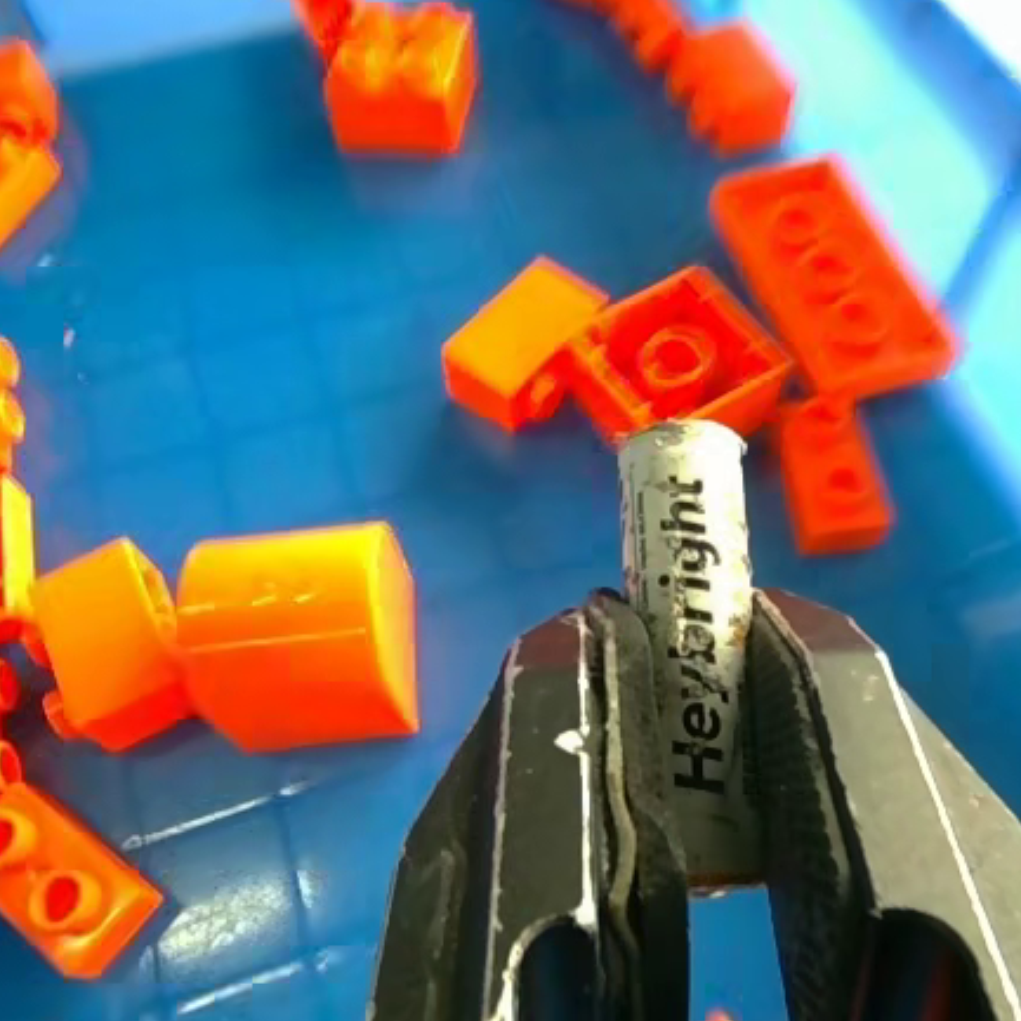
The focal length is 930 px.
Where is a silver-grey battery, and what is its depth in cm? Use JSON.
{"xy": [689, 578], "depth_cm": 9.3}
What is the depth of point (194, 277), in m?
0.213
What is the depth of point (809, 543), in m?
0.174
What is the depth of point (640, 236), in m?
0.218
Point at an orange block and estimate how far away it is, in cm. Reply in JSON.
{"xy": [295, 623], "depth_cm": 13.9}
